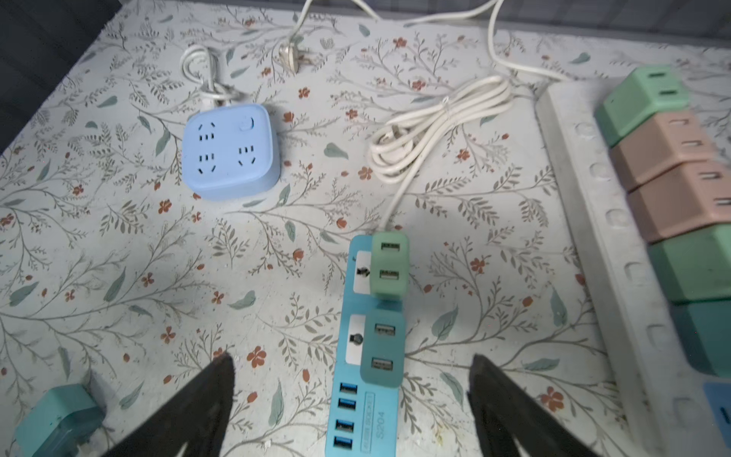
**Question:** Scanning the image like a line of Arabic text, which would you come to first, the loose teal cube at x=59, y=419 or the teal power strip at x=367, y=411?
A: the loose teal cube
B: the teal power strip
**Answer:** B

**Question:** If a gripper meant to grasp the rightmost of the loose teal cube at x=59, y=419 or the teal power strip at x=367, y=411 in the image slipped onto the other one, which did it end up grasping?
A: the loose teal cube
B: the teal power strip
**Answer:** A

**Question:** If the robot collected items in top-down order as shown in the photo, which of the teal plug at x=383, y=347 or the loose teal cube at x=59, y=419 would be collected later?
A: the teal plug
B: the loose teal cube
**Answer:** B

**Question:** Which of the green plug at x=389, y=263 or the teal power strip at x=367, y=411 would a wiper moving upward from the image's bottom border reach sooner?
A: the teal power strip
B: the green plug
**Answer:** A

